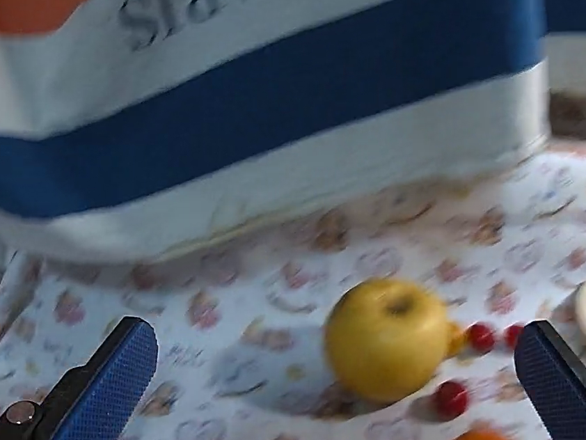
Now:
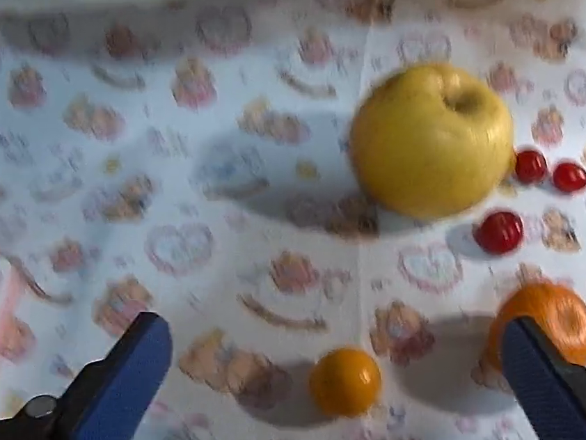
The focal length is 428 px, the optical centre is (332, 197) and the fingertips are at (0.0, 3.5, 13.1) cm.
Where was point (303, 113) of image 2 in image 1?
[289, 327]
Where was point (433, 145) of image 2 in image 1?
[378, 344]
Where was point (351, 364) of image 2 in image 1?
out of view
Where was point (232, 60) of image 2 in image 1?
[231, 289]
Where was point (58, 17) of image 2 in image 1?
[92, 266]
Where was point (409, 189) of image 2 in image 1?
[368, 378]
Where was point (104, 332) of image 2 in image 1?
out of view
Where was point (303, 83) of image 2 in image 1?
[287, 303]
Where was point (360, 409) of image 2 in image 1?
out of view
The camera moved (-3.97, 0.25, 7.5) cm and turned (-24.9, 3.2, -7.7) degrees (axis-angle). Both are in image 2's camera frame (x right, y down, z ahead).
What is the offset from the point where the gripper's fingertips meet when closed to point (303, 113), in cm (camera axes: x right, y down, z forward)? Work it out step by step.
Same point in image 1: (289, 327)
Lens distortion: small
With the camera's turn undone = (289, 327) rotated by (24.9, -3.2, 7.7) degrees = (262, 129)
Parallax in x = 262 - 303 = -41 px
Pixels from centre = 262 - 332 = -70 px
Depth = (focal length * move right - pixels from centre * move ahead) / parallax = (428 * (-3.97) - (-70) * 7.5) / (-41) = (-1699.16 - (-525)) / (-41) = -1174.16 / (-41) = 28.6 cm
Right of the camera = (x - centre x) * depth / focal length = (303 - 332) * 28.6 / 428 = -1.9 cm
Down from the camera = (y - centre y) * depth / focal length = (113 - 197) * 28.6 / 428 = -5.6 cm
Offset = (right, down, depth) - fingertips = (-1.9, -5.6, 28.6) - (0.0, 3.5, 13.1) = (-1.9, -9.1, 15.5) cm
Would closing now pinch that exact spot? no
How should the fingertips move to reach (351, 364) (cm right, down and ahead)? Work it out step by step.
Same point in image 1: out of view, so can't triangulate
Estimated depth ~ 15.3 cm
Right of the camera ~ 0.7 cm
Down from the camera ~ 6.3 cm
Offset = (right, down, depth) - fingertips = (0.7, 6.3, 15.3) - (0.0, 3.5, 13.1) = (0.7, 2.8, 2.2) cm
Would closing now pinch that exact spot? no
